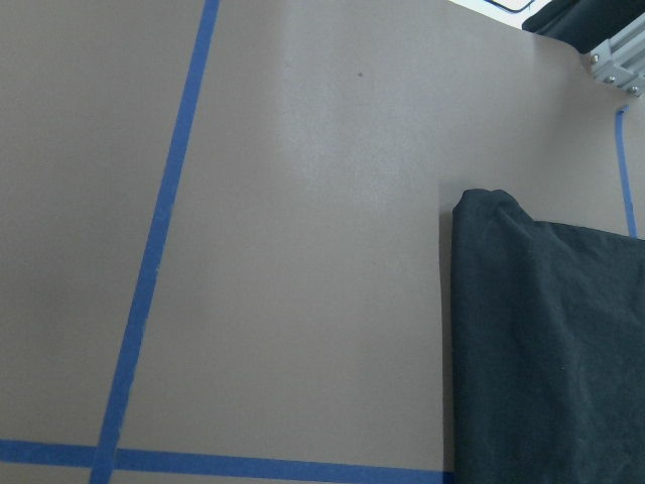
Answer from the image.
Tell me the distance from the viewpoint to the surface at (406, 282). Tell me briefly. Depth: 328 millimeters.
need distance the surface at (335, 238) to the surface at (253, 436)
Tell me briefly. 133 millimeters or so.
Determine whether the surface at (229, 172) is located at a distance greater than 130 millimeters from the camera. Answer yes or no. Yes
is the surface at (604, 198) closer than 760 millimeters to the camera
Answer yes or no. Yes
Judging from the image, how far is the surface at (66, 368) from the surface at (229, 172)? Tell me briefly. That's roughly 146 millimeters.
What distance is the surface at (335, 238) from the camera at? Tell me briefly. That's 318 millimeters.
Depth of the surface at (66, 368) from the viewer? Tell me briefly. The camera is 240 millimeters from the surface at (66, 368).
